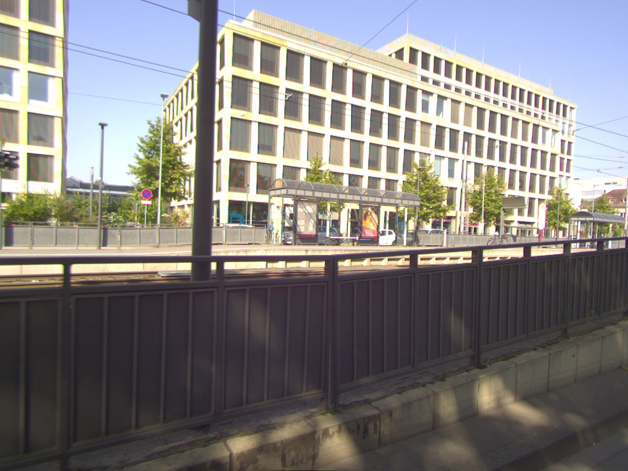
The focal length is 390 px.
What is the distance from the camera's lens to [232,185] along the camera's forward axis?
36.5 metres

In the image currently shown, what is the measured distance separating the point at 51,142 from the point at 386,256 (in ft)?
121

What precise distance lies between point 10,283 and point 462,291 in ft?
30.0

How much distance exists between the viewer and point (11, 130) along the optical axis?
3603 cm

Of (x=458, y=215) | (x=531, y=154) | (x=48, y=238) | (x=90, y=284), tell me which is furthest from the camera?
(x=531, y=154)

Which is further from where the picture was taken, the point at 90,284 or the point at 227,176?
the point at 227,176

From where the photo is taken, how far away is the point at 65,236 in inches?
561

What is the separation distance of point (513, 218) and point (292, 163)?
39.5 m

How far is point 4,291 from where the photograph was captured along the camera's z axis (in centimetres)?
762

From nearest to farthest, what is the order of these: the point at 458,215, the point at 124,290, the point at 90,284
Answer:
1. the point at 124,290
2. the point at 90,284
3. the point at 458,215

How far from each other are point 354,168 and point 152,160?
951 inches

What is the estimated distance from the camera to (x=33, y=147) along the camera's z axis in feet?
120

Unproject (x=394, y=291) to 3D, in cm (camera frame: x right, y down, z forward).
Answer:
(56, 38, 271)

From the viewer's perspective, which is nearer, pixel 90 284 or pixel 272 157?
pixel 90 284

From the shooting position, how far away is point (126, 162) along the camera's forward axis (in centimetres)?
2712

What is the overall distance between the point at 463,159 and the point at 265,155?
22.6m

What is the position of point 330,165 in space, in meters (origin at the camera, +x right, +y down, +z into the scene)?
(1.80, -7.23, 41.85)

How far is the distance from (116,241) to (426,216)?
1262 inches

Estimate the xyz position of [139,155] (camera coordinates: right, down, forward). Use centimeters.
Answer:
(-1204, -529, 2641)

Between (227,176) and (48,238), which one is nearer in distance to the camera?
(48,238)

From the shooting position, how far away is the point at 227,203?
3635 cm

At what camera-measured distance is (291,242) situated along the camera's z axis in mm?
17262

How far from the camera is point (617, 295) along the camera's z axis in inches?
183
